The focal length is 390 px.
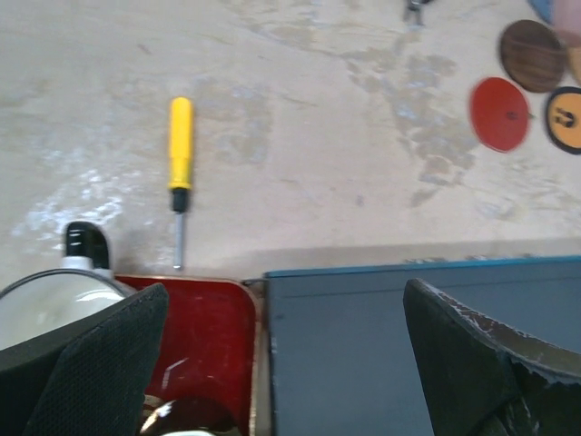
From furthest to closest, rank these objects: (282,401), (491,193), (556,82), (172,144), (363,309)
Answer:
(556,82), (491,193), (172,144), (363,309), (282,401)

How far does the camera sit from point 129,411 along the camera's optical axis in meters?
0.12

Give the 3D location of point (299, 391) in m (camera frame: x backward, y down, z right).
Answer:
(-0.287, 0.129, 0.007)

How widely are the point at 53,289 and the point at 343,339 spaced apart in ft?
0.65

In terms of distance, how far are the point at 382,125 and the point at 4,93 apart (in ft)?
1.08

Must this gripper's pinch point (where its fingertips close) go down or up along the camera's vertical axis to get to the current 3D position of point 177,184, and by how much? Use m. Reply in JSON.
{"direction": "up", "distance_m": 0.053}

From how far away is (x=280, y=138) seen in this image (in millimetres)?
365

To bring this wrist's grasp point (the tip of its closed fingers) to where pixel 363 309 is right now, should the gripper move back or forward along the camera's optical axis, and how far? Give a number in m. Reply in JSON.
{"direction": "forward", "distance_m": 0.159}

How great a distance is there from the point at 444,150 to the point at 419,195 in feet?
0.19

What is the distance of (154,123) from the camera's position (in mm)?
346

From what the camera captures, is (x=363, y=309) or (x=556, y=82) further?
(x=556, y=82)

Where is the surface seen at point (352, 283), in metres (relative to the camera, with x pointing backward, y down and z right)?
(-0.309, 0.052, 0.050)

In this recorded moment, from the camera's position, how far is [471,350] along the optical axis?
86 mm

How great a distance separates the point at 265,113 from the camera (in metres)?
0.37

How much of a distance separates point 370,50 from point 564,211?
27.3cm

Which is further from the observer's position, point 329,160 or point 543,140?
point 543,140

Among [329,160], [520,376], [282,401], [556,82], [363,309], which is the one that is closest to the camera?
[520,376]

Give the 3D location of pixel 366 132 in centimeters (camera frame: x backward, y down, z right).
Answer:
(-38.2, -8.4, 7.5)

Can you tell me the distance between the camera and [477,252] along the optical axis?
1.255ft

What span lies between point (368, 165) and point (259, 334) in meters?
0.19

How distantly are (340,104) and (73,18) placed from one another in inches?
9.83

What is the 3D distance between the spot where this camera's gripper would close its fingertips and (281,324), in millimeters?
155

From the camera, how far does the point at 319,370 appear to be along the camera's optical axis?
0.29m

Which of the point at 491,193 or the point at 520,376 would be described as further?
the point at 491,193

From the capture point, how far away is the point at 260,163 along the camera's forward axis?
35.7cm

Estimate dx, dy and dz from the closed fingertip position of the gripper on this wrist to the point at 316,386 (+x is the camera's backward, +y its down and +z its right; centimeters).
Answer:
(-14.2, 10.0, 2.0)

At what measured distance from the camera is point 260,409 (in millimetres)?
319
